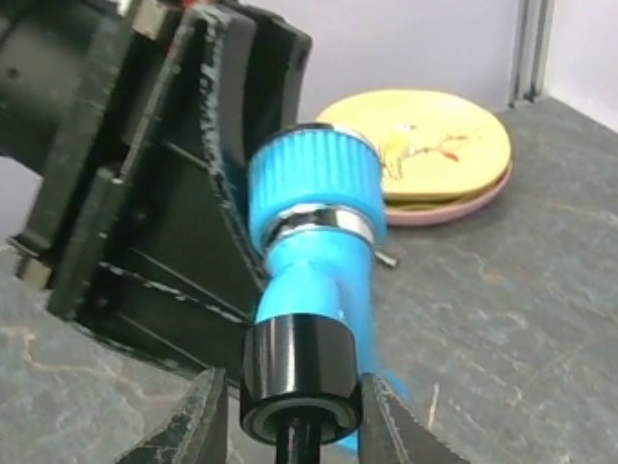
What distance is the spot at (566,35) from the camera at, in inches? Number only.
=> 33.9
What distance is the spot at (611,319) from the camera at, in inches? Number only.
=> 21.4
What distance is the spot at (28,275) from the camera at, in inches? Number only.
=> 8.0
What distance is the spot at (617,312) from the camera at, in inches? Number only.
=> 21.6
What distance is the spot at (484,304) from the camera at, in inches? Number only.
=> 22.4
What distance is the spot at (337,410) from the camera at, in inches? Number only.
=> 5.1
